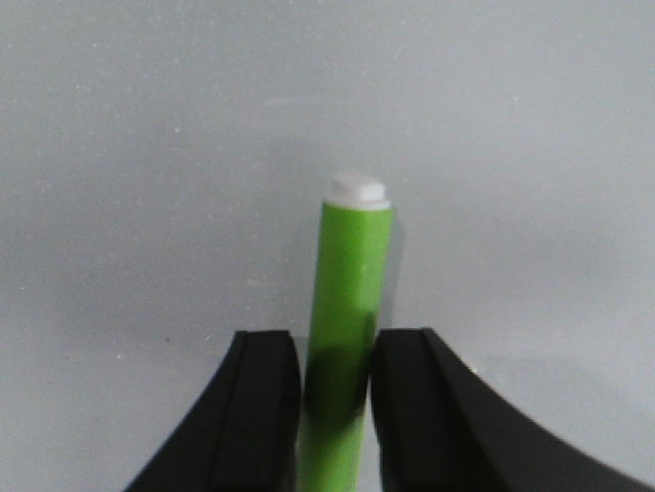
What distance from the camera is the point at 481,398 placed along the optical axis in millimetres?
83

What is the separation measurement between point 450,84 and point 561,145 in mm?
28

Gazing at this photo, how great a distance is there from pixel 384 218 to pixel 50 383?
0.311 feet

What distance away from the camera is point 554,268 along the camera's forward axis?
0.117 metres

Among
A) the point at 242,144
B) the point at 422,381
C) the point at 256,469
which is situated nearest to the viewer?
the point at 256,469

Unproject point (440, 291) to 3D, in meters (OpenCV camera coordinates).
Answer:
(0.027, 0.014, 0.119)

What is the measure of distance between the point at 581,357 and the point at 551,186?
4.2cm

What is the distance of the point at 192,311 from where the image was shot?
0.402 feet

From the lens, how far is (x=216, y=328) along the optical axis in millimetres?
123

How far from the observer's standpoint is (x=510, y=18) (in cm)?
10.7

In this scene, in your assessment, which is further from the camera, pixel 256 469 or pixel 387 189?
pixel 387 189

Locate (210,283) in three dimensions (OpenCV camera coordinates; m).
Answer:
(-0.027, 0.012, 0.121)

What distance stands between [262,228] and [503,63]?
0.210ft

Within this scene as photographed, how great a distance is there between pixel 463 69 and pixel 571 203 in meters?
0.039

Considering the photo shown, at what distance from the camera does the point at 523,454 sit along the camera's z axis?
70 mm

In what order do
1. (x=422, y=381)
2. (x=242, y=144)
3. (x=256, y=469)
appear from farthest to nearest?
1. (x=242, y=144)
2. (x=422, y=381)
3. (x=256, y=469)

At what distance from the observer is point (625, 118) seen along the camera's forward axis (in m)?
0.110

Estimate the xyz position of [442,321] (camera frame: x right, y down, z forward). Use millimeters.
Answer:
(28, 21, 121)

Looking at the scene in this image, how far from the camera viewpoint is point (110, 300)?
123 millimetres

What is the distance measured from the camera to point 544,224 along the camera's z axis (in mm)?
115

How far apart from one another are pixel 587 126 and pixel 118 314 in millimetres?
116

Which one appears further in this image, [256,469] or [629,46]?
[629,46]

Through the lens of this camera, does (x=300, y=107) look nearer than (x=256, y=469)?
No
